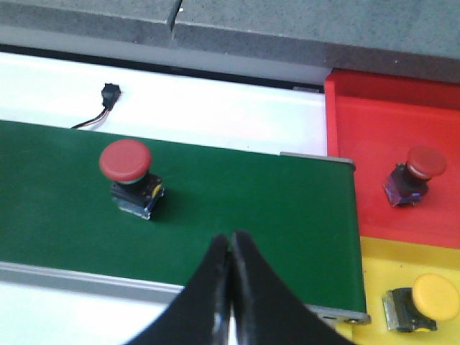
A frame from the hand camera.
**Would lining up on the red button at pixel (125, 161) mean heading right? Write 1 for yes and 0 for no.**
0

**From the wrist camera, does the yellow button at pixel (435, 295) show up left or right of the gripper?**
Right.

**The yellow button at pixel (435, 295) - up or down from the tool axis in the wrist image?**
Down.

**how far ahead along the gripper direction is the red button at pixel (125, 161)**
Approx. 15.5 cm.

